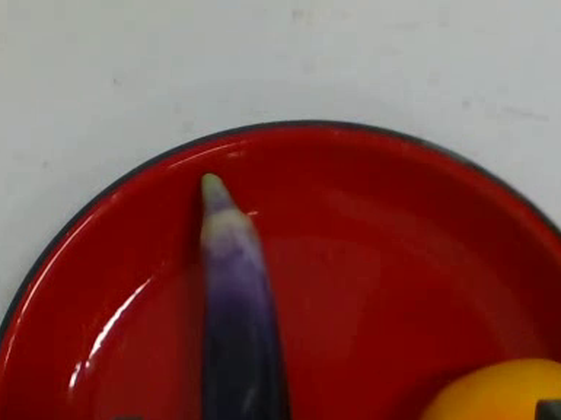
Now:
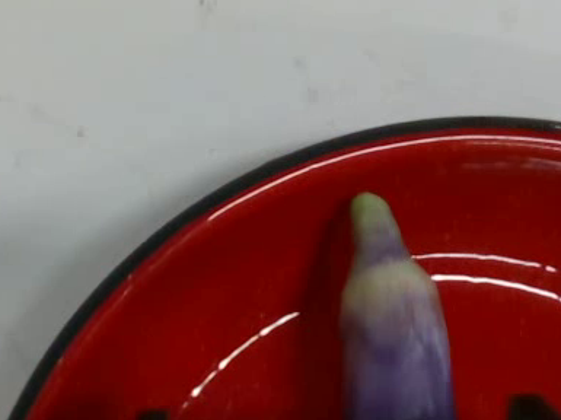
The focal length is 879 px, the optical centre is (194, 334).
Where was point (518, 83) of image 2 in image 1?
[339, 87]
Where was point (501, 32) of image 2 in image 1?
[329, 58]
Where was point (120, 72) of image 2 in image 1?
[97, 101]
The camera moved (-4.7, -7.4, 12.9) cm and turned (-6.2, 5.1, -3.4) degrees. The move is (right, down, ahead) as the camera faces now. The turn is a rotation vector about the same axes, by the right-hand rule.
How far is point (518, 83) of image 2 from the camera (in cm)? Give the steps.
Same point in image 1: (339, 87)
Lens distortion: small
Without the rotation = (339, 87) rotated by (6.2, -5.1, 3.4) degrees = (281, -9)
Parallax in x = 281 − 518 = -237 px
Pixels from centre = 281 − 194 = 87 px
Depth = (focal length × move right − pixels from centre × move ahead) / parallax = (879 × (-4.7) − 87 × 12.9) / (-237) = (-4131.3 − 1122.3) / (-237) = -5253.6 / (-237) = 22.2 cm
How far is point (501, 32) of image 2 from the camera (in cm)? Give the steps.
Same point in image 1: (329, 58)
Lens distortion: small
Without the rotation = (329, 58) rotated by (6.2, -5.1, 3.4) degrees = (273, -40)
Parallax in x = 273 − 501 = -228 px
Pixels from centre = 273 − 194 = 79 px
Depth = (focal length × move right − pixels from centre × move ahead) / parallax = (879 × (-4.7) − 79 × 12.9) / (-228) = (-4131.3 − 1019.1) / (-228) = -5150.4 / (-228) = 22.6 cm
